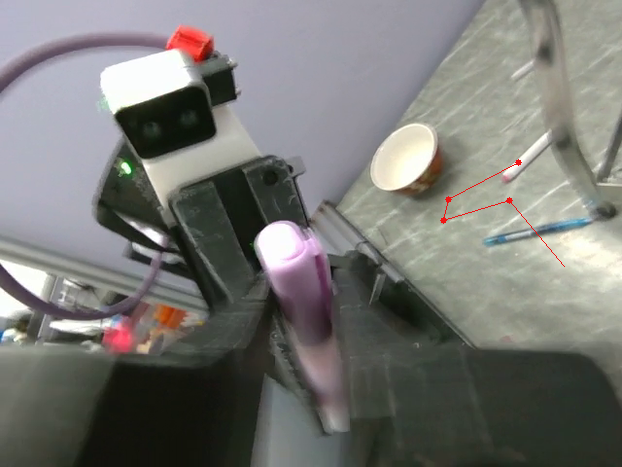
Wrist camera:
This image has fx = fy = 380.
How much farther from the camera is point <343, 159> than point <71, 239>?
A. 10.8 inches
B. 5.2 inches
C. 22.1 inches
B.
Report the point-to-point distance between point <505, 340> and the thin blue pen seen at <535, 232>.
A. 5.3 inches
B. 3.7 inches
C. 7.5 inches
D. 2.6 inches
A.
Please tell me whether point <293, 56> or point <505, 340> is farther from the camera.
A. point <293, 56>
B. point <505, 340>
A.
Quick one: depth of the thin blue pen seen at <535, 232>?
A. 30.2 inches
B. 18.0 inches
B.
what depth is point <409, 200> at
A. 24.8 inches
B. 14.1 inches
A.
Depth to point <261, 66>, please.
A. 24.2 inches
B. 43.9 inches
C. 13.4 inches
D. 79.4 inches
A.
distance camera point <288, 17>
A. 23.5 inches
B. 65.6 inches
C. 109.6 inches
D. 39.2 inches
A.
